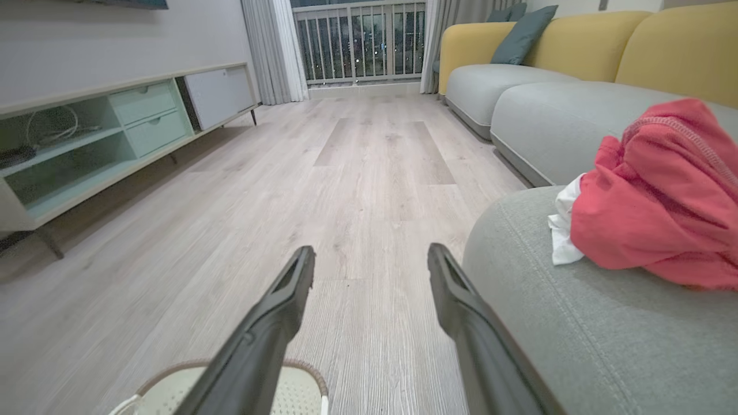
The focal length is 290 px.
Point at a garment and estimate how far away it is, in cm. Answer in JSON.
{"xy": [654, 214], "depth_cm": 24.0}
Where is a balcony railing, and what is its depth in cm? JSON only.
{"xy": [362, 38], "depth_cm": 403.9}
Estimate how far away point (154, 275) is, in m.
0.93
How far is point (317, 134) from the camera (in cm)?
235.9
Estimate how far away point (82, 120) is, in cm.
125.8
